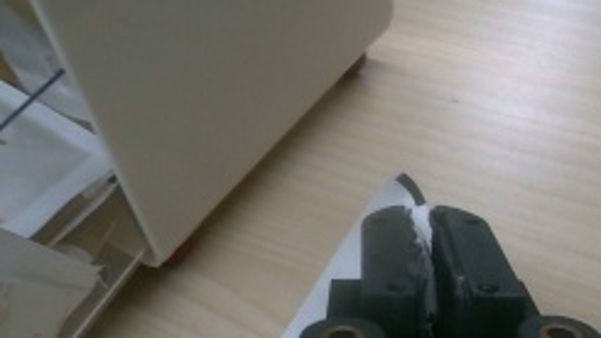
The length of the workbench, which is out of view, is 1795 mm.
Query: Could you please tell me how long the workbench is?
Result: The workbench is 1795 mm long.
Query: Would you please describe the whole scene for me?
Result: A gripper reaches in from the bottom of the view, with a thin, pale, flat item with a dark tip at its jaws, above a light wood-grain surface. On the left is a cream-coloured unit with small reddish feet, and white, paper-like items are visible in its open side.
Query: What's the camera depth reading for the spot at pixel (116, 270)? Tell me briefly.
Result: Roughly 14.7 cm from the viewpoint.
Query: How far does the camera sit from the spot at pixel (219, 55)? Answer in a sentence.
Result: I'd say 15.0 cm.
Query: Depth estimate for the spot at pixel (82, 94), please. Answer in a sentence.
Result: It's roughly 11.8 cm from the lens.
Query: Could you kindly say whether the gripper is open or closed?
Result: The gripper is closed, with its jaws nearly touching around something thin and pale.
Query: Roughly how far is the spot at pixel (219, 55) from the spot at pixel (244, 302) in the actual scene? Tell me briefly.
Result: ~7.4 cm
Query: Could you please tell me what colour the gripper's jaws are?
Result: The gripper's jaws are black.
